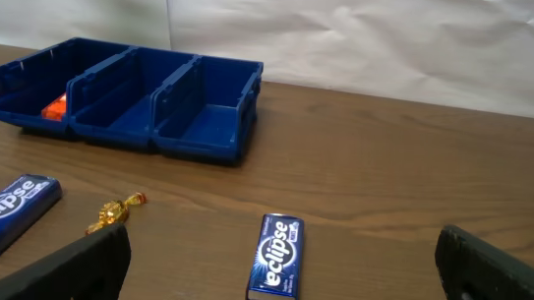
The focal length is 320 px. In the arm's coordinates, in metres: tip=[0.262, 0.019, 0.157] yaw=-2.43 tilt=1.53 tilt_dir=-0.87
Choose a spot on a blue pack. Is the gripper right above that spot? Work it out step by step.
Blue pack: at (273, 279)
Where the gripper would land: below the picture
Gap right in the picture ≈ 0.003 m
Gap up in the picture ≈ 0.077 m
Picture right, in the arm's axes = (cos(yaw), sin(yaw)) = (cos(-2.43), sin(-2.43)) = (-0.757, -0.653)
Picture up, in the arm's axes = (-sin(yaw), cos(yaw)) = (0.653, -0.757)
Move = gap right * picture right + gap up * picture up = 0.003 * (-0.757, -0.653) + 0.077 * (0.653, -0.757) = (0.048, -0.060) m
New position = tip + move = (0.262, 0.019) + (0.048, -0.060) = (0.310, -0.041) m
Distance to move = sqrt(0.048^2 + (-0.060)^2) = 0.077 m
Lined up (within 0.02 m)? 0.077 >= 0.02, so no
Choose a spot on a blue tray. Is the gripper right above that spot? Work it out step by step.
Blue tray: at (168, 99)
Where the gripper would land: below the picture
Gap right in the picture ≈ -0.137 m
Gap up in the picture ≈ 0.275 m
Picture right, in the arm's axes = (cos(yaw), sin(yaw)) = (cos(-2.43), sin(-2.43)) = (-0.757, -0.653)
Picture up, in the arm's axes = (-sin(yaw), cos(yaw)) = (0.653, -0.757)
Move = gap right * picture right + gap up * picture up = -0.137 * (-0.757, -0.653) + 0.275 * (0.653, -0.757) = (0.283, -0.119) m
New position = tip + move = (0.262, 0.019) + (0.283, -0.119) = (0.545, -0.100) m
Distance to move = sqrt(0.283^2 + (-0.119)^2) = 0.307 m
Lined up (within 0.02 m)? 0.307 >= 0.02, so no
